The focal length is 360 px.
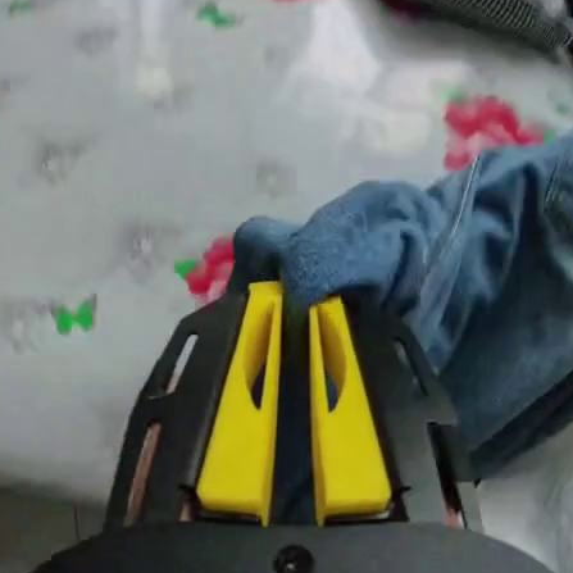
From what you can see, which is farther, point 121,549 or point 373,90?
point 373,90

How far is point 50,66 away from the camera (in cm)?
23.3

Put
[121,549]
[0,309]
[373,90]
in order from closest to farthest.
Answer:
[121,549], [0,309], [373,90]

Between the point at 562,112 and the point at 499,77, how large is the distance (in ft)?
0.408

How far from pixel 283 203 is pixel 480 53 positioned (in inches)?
13.45

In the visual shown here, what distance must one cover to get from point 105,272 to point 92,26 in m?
0.232

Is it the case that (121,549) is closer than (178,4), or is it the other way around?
(121,549)

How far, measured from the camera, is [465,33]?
13.85 inches

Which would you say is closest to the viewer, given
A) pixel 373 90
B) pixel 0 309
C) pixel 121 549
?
pixel 121 549

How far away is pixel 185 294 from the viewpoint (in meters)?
0.231

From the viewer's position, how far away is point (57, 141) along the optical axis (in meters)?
0.226

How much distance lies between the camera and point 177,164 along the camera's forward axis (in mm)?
245

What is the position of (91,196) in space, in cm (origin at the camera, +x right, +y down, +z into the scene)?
(-13.7, -6.2, 22.7)

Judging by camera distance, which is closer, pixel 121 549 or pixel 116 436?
pixel 121 549

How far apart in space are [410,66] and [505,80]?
5.93 inches

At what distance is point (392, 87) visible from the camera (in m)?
0.302

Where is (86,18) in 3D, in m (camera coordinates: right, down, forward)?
(-0.187, -0.245, 0.247)

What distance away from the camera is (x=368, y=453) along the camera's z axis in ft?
0.223

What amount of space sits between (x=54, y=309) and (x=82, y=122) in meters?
0.141

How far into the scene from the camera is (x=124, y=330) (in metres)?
0.218

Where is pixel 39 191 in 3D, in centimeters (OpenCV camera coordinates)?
(-17.7, -6.7, 21.8)

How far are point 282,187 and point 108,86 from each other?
0.165 m

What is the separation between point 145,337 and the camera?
22.0 centimetres
